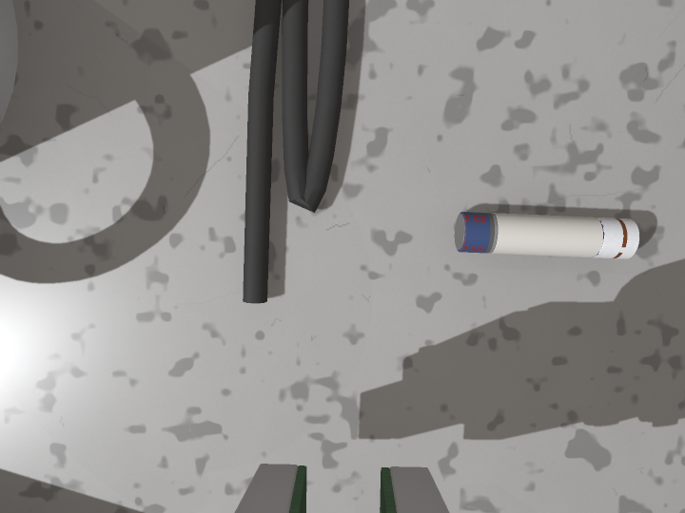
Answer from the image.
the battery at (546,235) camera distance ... 0.114 m
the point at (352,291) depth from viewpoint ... 0.126 m
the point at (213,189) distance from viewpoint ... 0.123 m
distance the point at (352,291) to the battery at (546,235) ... 0.051 m
